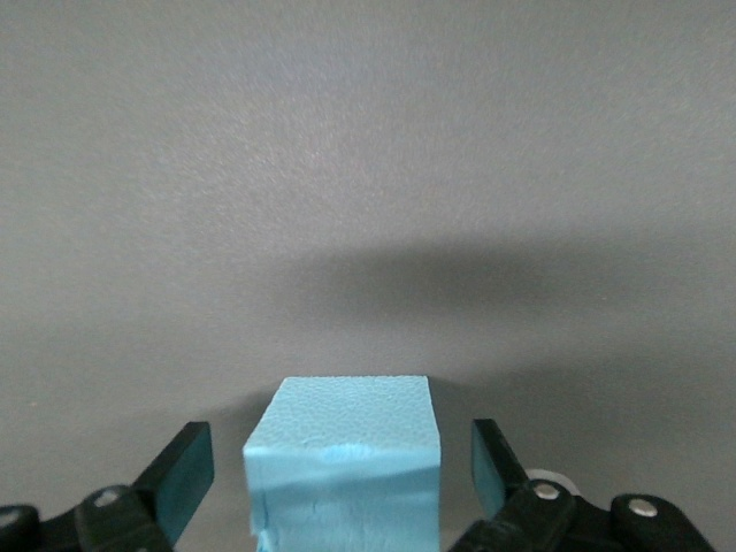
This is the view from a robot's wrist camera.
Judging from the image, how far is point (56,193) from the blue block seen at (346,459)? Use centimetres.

It comes to 15.1 cm.

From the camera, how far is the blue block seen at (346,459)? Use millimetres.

About 122 mm.

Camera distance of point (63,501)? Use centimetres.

Somewhere near 19.0 cm.

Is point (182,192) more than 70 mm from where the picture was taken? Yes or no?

Yes

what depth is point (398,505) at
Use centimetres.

That's 12.4 cm.

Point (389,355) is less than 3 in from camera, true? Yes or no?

No

